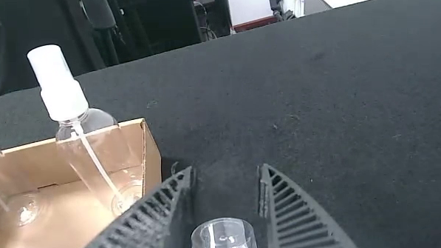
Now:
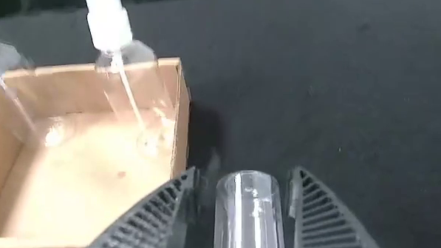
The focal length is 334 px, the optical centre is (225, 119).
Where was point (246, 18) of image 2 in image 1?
[211, 66]
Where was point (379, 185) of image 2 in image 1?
[359, 208]
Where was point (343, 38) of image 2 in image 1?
[304, 70]
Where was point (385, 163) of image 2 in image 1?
[362, 185]
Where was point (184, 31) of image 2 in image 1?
[153, 87]
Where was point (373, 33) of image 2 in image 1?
[331, 61]
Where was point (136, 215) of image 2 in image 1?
on the gripper
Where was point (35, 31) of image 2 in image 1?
[11, 111]
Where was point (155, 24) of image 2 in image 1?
[126, 86]
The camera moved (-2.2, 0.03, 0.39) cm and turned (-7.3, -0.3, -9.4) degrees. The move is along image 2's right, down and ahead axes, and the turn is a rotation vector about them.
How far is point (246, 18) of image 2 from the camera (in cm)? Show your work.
Match in image 1: (211, 66)
Lens distortion: small
Corrected for the turn = (211, 66) rotated by (7.3, 0.3, 9.4) degrees = (225, 20)
Shift in x = 225 - 246 = -21 px
Pixels from centre = 225 - 225 = 0 px
Depth = (focal length * move right - pixels from centre * move ahead) / shift = (334 * (-2.2) - 0 * 0.39) / (-21) = (-734.8 - 0) / (-21) = -734.8 / (-21) = 35.0 cm
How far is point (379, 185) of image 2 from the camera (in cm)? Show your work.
Match in image 1: (359, 208)
Lens distortion: small
Corrected for the turn = (359, 208) rotated by (7.3, 0.3, 9.4) degrees = (345, 184)
Shift in x = 345 - 379 = -34 px
Pixels from centre = 345 - 225 = 120 px
Depth = (focal length * move right - pixels from centre * move ahead) / shift = (334 * (-2.2) - 120 * 0.39) / (-34) = (-734.8 - 46.8) / (-34) = -781.6 / (-34) = 23.0 cm
